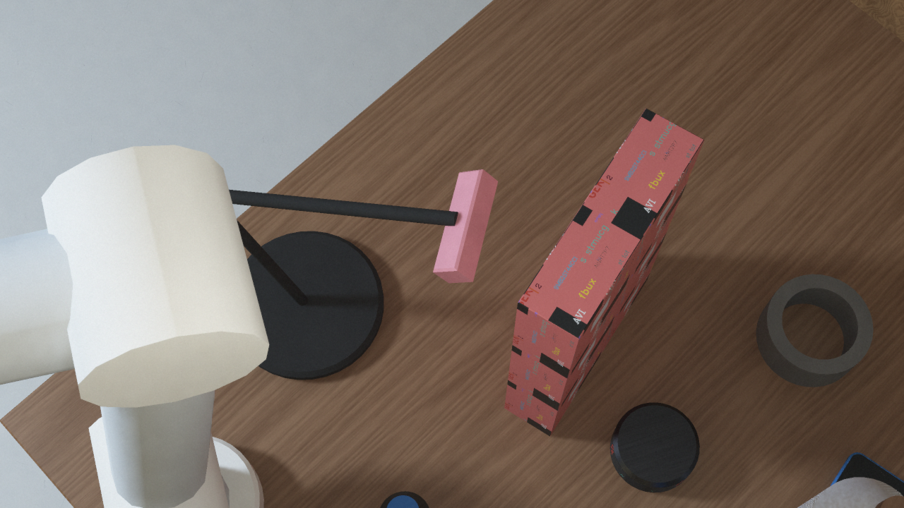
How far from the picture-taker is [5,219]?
2246 mm

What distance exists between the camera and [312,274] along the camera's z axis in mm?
1250

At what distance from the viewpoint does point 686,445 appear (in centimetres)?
116.2

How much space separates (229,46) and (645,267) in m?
1.458

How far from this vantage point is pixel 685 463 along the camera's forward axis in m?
1.155

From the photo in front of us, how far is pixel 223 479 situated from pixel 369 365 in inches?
7.44

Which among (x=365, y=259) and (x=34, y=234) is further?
(x=365, y=259)

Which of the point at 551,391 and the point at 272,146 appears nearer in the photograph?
the point at 551,391

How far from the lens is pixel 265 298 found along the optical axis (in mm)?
1241

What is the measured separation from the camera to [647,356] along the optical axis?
1.232m

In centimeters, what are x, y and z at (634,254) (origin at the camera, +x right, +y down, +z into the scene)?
(14.5, 0.0, 94.3)

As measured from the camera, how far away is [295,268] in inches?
49.33

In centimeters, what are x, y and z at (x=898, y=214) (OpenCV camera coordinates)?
(48.6, -4.3, 128.9)

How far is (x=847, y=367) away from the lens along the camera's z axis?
1.176 metres

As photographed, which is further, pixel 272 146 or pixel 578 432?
pixel 272 146

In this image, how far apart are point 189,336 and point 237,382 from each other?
0.640 metres

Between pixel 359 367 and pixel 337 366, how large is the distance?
2.7 centimetres

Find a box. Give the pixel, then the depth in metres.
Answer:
(597, 270), 0.920 metres
